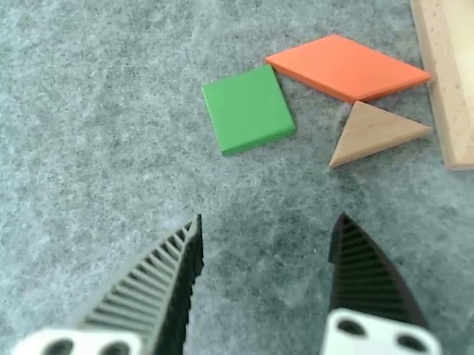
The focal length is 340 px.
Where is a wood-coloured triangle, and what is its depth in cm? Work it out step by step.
Position in the image: (378, 132)
Endpoints: (365, 103), (381, 150)
Span in pixels = sqrt((381 - 365)**2 + (150 - 103)**2) = 50 px
True span ~ 2.1 cm
Depth = focal length * true span / span in pixels = 340 * 2.1 / 50 = 14.3 cm
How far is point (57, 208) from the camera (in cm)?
14.7
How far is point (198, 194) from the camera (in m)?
0.143
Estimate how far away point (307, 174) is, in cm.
14.1
